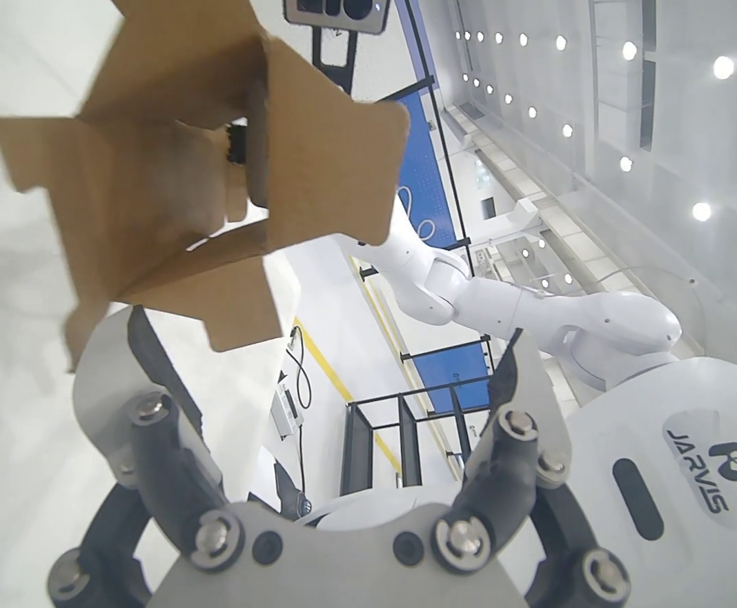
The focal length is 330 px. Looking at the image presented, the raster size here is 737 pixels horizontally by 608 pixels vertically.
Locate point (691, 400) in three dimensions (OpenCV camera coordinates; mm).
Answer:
(300, 89, 305)

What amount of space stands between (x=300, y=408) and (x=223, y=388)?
141.8 cm

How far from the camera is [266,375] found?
19.59 inches

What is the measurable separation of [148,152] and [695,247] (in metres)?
5.259

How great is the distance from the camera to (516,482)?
64 millimetres

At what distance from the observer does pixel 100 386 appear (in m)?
0.070

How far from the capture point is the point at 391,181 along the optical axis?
93 millimetres

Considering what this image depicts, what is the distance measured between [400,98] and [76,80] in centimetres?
263.7

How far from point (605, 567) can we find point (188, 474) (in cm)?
8.2

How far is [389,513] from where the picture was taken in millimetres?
449

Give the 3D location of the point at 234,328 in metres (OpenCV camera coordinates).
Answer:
(-0.061, 0.011, 0.147)

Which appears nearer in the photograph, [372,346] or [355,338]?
[355,338]

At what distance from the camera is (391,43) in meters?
2.336

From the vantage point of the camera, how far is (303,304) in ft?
7.040

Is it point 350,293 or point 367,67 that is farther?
point 350,293

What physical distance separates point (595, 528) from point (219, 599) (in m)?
0.373

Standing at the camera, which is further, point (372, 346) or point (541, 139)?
point (541, 139)

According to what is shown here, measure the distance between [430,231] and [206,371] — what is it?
2.932m

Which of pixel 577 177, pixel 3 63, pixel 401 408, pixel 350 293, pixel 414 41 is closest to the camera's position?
pixel 3 63

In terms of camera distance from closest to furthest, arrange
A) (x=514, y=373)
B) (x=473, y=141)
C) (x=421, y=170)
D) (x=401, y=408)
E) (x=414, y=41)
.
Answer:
1. (x=514, y=373)
2. (x=401, y=408)
3. (x=414, y=41)
4. (x=421, y=170)
5. (x=473, y=141)

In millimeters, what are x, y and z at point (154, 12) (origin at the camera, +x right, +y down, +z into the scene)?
(-63, -86, 89)

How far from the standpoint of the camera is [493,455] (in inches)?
2.88

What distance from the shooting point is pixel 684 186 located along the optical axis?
143.51 inches
